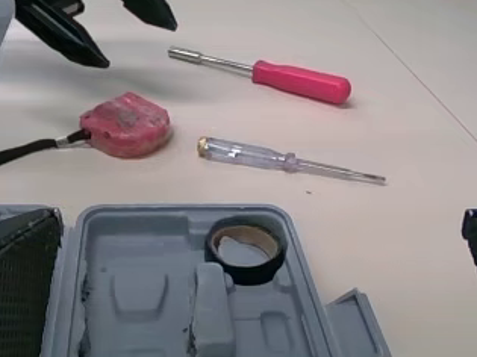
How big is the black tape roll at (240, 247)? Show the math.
Real span ≈ 4.5 cm
Edges: (210, 229), (278, 270)
Span in the image = √((278 − 210)² + (270 − 229)²) = 79 px
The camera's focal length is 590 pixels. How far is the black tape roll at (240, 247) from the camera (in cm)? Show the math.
Distance = focal length × real span / span in the image = 590 × 4.5 / 79 = 33.6 cm
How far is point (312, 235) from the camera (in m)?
0.35
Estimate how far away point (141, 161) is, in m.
0.41
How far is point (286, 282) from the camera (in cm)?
29.9
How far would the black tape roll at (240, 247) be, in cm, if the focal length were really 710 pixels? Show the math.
Distance = focal length × real span / span in the image = 710 × 4.5 / 79 = 40.4 cm
